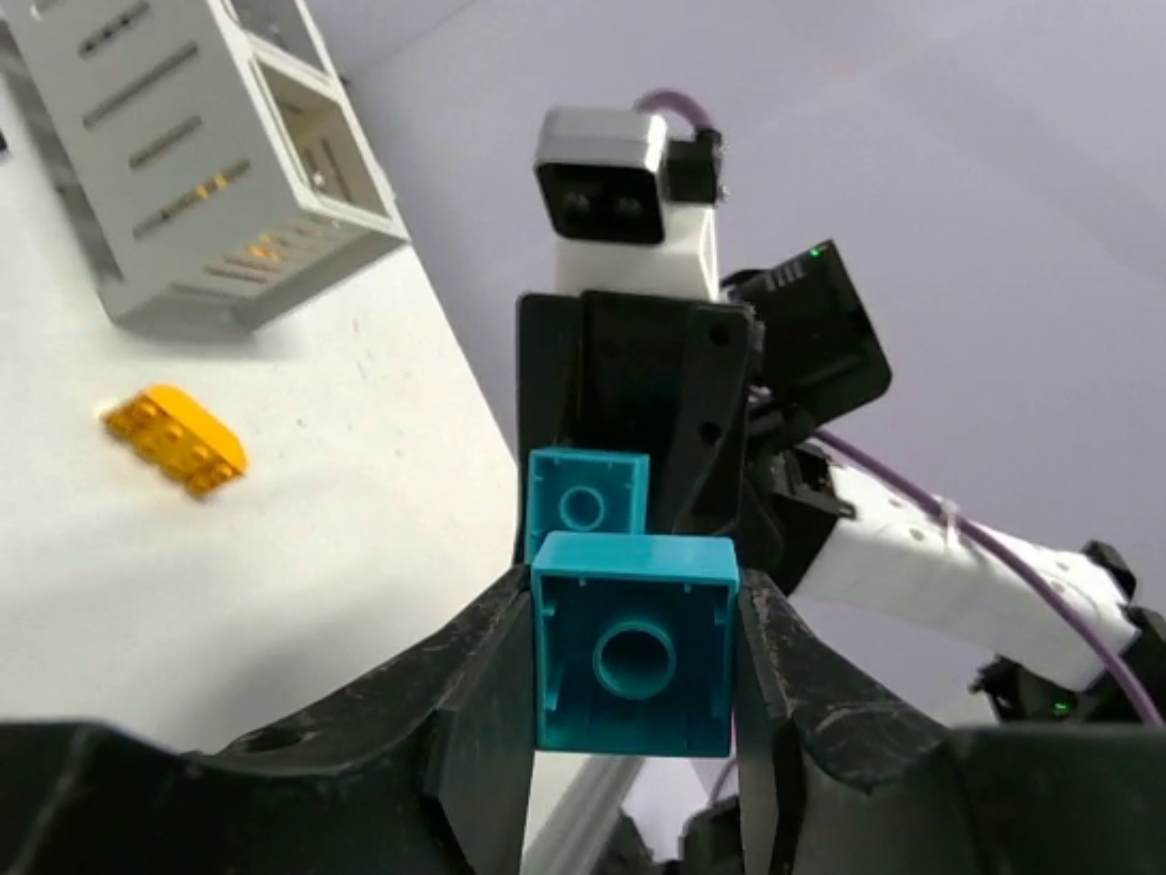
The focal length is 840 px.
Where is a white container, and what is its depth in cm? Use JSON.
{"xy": [204, 152], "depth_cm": 41.6}
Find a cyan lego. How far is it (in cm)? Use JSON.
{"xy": [636, 642], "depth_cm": 13.8}
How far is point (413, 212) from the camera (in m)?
0.876
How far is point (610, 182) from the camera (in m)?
0.273
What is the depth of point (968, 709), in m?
0.542
